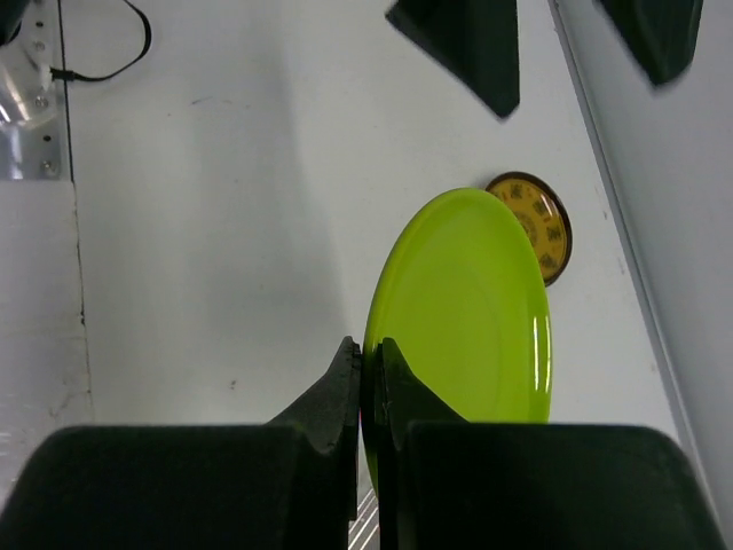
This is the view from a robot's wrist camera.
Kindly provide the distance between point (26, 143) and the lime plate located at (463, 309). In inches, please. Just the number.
16.6
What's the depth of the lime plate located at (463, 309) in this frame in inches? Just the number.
7.8
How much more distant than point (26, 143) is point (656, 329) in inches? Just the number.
10.5
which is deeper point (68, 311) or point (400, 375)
point (68, 311)
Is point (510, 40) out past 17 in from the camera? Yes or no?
no
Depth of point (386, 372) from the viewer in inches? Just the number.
4.3
